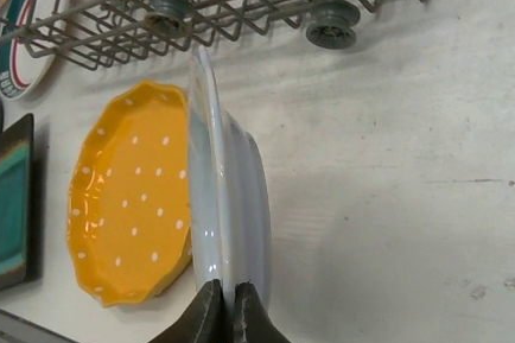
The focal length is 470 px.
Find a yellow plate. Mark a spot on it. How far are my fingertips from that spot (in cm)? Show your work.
Where the fingertips would meet: pixel (229, 294), depth ≈ 14.9 cm
Yellow plate: pixel (128, 218), depth ≈ 41.5 cm
Ahead = object depth − fingertip depth = 41.5 − 14.9 = 26.6 cm
Right of the fingertips ≈ -10.2 cm
Down from the fingertips ≈ -3.8 cm
Straight-line distance = √(ahead² + right² + down²) = √(26.6² + (-10.2)² + (-3.8)²) = 28.7 cm
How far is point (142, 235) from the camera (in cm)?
39.7
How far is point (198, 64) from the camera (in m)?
0.17
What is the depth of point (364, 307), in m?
0.26
